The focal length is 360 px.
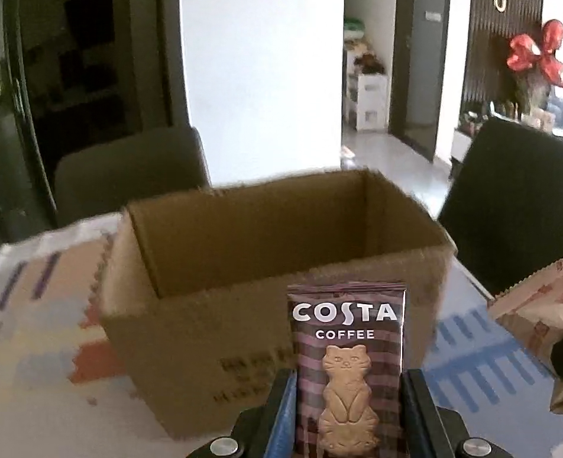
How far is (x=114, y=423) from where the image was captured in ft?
0.92

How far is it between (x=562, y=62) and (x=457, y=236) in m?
2.45

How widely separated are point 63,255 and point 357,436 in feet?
2.02

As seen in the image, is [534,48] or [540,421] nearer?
[540,421]

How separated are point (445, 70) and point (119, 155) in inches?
94.82

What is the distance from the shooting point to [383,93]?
335.4 cm

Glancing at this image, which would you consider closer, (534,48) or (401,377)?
(401,377)

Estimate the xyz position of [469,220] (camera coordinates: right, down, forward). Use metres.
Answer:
(0.424, -0.030, 0.753)

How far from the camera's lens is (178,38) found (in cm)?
116.2

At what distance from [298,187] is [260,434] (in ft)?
0.88

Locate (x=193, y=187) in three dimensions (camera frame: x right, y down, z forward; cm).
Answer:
(-19.3, -9.3, 77.4)

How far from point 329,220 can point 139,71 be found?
1393 mm

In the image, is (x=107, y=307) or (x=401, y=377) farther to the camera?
(x=107, y=307)

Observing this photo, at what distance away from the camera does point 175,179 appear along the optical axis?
0.77m

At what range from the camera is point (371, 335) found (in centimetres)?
11.9

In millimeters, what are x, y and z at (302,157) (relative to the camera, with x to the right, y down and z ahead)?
(80, -297, 1486)

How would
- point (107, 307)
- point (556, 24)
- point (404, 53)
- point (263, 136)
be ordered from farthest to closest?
point (404, 53) > point (556, 24) > point (263, 136) > point (107, 307)

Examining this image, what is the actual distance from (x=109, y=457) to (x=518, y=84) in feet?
9.50

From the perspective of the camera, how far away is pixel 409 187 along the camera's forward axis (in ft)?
7.77

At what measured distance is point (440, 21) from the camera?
2664 mm

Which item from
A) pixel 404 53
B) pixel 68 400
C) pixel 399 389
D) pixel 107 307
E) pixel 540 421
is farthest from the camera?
pixel 404 53

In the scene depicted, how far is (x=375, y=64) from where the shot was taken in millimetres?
3376

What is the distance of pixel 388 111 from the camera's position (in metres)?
3.45
